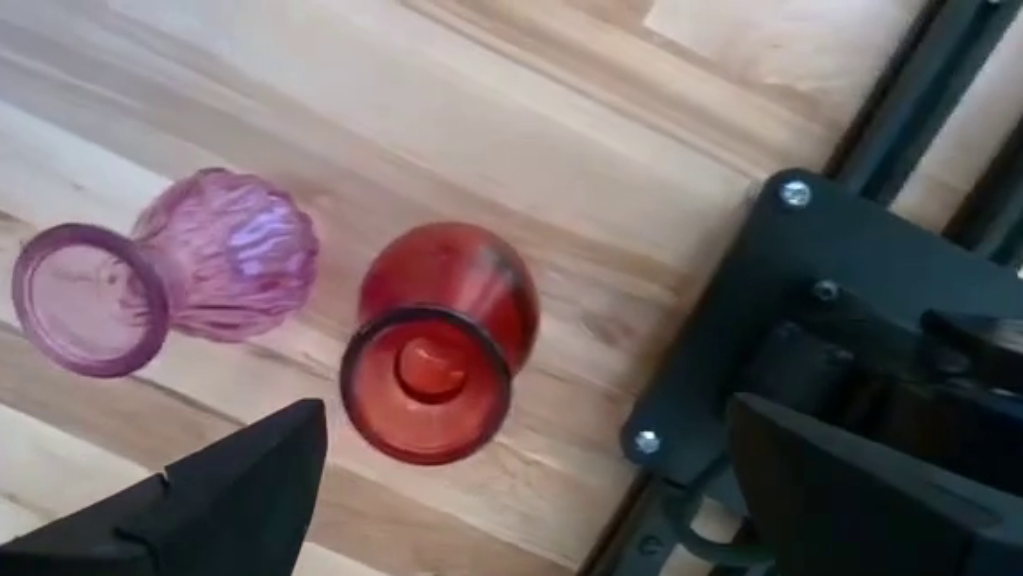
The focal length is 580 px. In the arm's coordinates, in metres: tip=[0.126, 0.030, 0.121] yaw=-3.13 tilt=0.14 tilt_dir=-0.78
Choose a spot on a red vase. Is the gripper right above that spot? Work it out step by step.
Red vase: pixel (435, 355)
Going straight down, the gripper lands at: (532, 280)
Offset right in the image ≈ -0.024 m
Offset up in the image ≈ 0.000 m
Image right, in the arm's axes = (cos(yaw), sin(yaw)) = (cos(-3.13), sin(-3.13)) = (-1.000, -0.012)
Image up, in the arm's axes = (-sin(yaw), cos(yaw)) = (0.012, -1.000)
Move = offset right × image right + offset up × image up = -0.024 × (-1.000, -0.012) + 0.000 × (0.012, -1.000) = (0.024, 0.000) m
Target = tip + move = (0.126, 0.030) + (0.024, 0.000) = (0.150, 0.030) m
Distance to move = √(0.024² + 0.000²) = 0.024 m
Lined up (within 0.02 m)? 0.024 ≥ 0.02, so no
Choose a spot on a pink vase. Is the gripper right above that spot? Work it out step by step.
Pink vase: pixel (209, 275)
Going straight down, the gripper lands at: (532, 280)
Offset right in the image ≈ -0.096 m
Offset up in the image ≈ 0.014 m
Image right, in the arm's axes = (cos(yaw), sin(yaw)) = (cos(-3.13), sin(-3.13)) = (-1.000, -0.012)
Image up, in the arm's axes = (-sin(yaw), cos(yaw)) = (0.012, -1.000)
Move = offset right × image right + offset up × image up = -0.096 × (-1.000, -0.012) + 0.014 × (0.012, -1.000) = (0.096, -0.013) m
Target = tip + move = (0.126, 0.030) + (0.096, -0.013) = (0.222, 0.017) m
Distance to move = √(0.096² + (-0.013)²) = 0.097 m
Lined up (within 0.02 m)? 0.097 ≥ 0.02, so no
